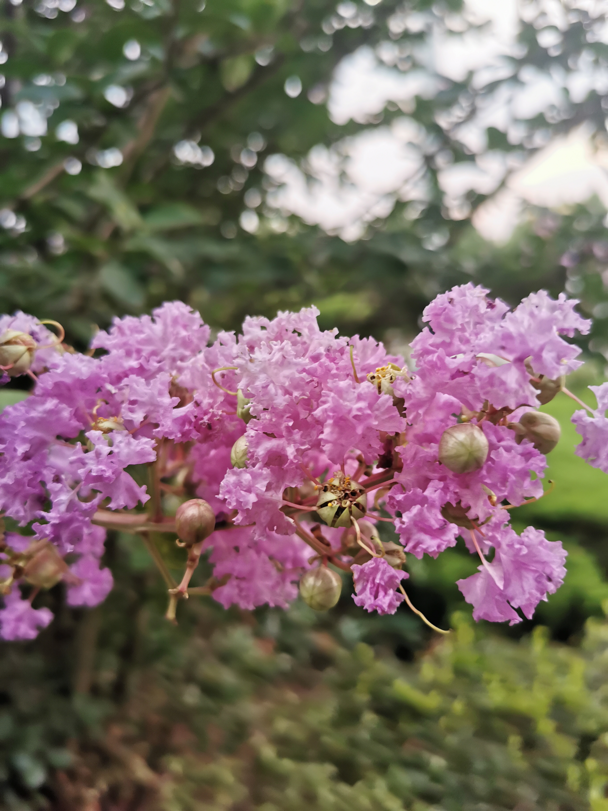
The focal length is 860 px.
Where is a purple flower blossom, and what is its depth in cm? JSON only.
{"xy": [515, 576], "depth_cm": 13.5}
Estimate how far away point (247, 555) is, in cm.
16.1
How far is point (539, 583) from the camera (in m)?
0.135
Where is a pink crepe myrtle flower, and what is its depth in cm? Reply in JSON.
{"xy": [378, 585], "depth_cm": 13.6}
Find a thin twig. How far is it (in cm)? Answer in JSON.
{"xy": [158, 560], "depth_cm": 16.4}
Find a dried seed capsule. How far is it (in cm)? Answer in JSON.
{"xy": [341, 501], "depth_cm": 13.6}
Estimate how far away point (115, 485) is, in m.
0.143
